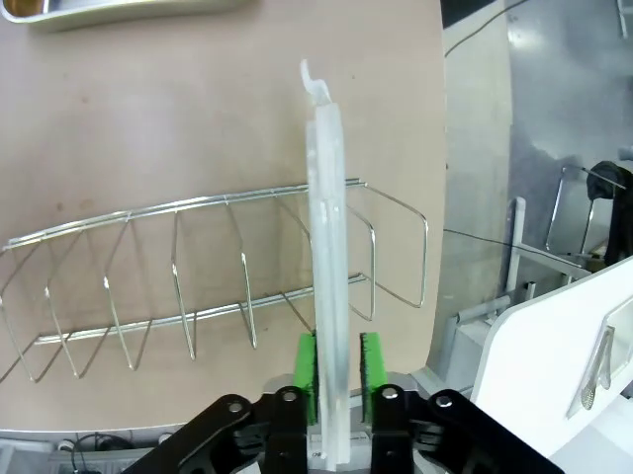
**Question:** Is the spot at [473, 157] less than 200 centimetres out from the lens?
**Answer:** Yes

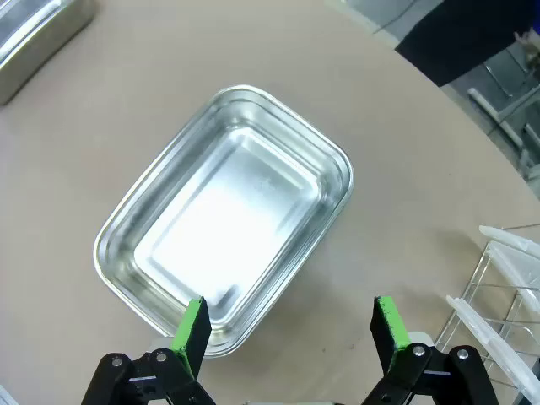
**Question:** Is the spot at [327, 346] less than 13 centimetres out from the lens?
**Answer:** No

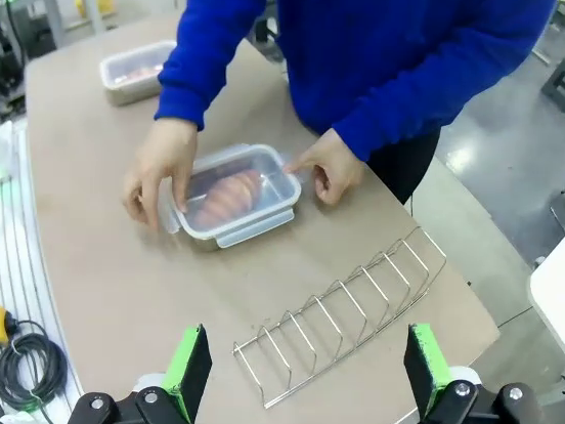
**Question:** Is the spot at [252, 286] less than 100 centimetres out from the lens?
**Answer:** Yes

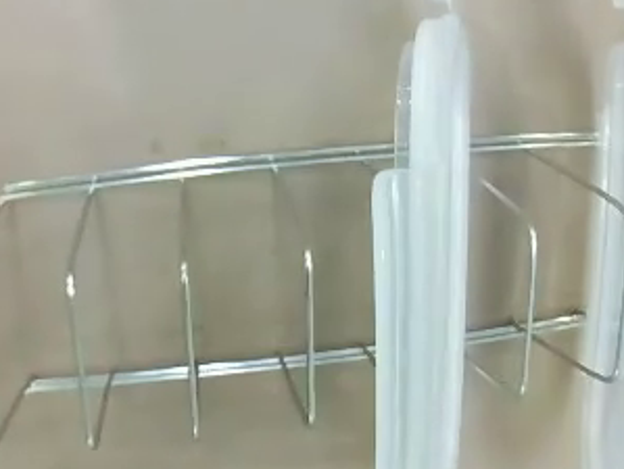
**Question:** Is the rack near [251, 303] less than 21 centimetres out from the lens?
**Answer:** No

